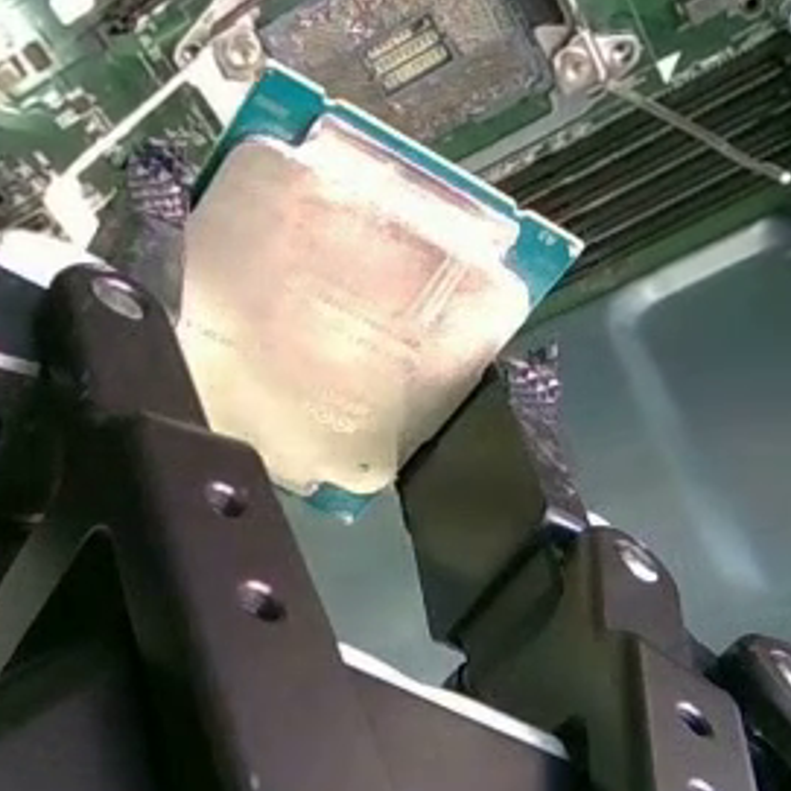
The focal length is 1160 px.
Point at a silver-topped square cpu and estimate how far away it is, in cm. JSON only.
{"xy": [351, 293], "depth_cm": 14.1}
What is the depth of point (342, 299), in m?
0.142
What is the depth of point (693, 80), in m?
0.296
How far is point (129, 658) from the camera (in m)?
0.077
